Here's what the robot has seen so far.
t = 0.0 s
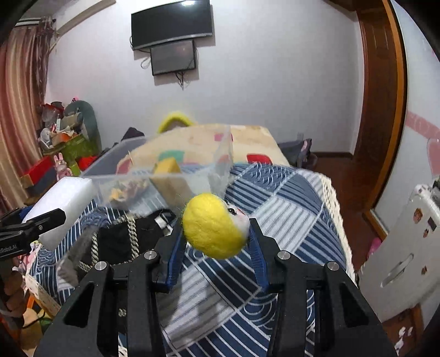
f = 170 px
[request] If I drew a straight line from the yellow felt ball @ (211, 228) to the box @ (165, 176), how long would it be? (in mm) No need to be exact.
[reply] 114
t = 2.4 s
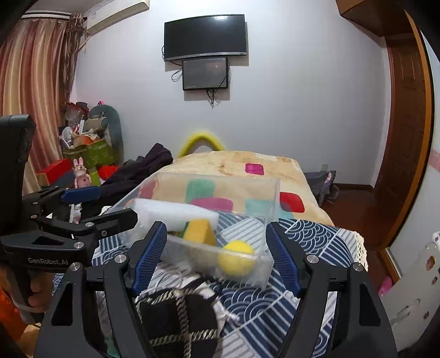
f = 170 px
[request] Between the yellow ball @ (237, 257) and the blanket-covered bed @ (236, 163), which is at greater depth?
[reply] blanket-covered bed
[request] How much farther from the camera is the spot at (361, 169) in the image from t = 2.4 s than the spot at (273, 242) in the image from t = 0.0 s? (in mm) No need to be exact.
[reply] 1369
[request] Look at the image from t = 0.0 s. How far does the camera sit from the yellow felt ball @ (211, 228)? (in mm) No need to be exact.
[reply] 99
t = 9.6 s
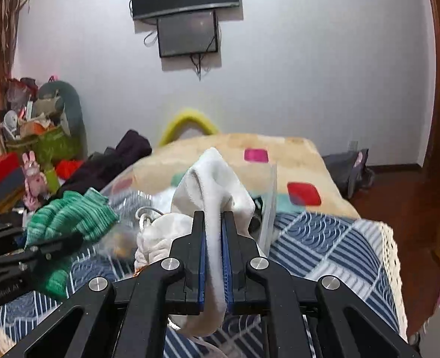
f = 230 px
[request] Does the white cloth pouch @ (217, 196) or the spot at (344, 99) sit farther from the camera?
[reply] spot at (344, 99)
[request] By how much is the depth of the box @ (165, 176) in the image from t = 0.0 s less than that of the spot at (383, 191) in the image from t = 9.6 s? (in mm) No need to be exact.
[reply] 1288
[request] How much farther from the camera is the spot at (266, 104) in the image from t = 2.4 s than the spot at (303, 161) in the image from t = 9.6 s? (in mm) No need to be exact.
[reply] 572
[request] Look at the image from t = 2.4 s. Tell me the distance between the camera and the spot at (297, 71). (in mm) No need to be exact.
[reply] 1150
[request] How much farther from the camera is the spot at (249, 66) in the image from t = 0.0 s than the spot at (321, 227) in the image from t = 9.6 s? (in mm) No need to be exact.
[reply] 951
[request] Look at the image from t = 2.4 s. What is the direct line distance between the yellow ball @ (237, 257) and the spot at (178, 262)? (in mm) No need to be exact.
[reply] 100
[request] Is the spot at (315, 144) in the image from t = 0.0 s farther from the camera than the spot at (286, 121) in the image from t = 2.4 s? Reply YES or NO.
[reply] YES.
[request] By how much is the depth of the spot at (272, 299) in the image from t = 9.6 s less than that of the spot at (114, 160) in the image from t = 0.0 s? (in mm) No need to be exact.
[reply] 264
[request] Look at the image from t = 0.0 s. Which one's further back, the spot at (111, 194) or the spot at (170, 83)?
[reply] spot at (170, 83)
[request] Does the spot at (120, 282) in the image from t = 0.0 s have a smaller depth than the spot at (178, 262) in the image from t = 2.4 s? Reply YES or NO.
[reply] YES.
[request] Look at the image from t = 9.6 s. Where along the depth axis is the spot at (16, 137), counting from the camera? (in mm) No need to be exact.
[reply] 1238
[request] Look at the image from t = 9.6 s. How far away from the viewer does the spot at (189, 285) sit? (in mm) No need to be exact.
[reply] 73
